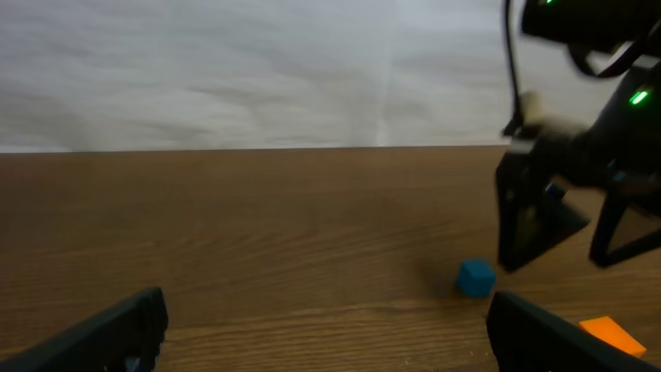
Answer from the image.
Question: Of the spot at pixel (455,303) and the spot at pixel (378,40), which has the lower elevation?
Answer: The spot at pixel (455,303) is lower.

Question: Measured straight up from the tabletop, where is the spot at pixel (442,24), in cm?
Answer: It's 23.2 cm up.

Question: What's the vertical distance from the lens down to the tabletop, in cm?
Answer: The camera is at 25.6 cm.

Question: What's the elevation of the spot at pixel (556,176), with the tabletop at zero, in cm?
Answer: It's 16.2 cm up.

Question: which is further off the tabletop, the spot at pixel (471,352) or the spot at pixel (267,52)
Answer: It's the spot at pixel (267,52).

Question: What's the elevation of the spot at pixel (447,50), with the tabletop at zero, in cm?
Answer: Its height is 19.0 cm.

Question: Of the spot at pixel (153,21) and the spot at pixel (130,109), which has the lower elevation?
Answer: It's the spot at pixel (130,109).

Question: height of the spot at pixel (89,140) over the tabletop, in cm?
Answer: It's 2.1 cm up.

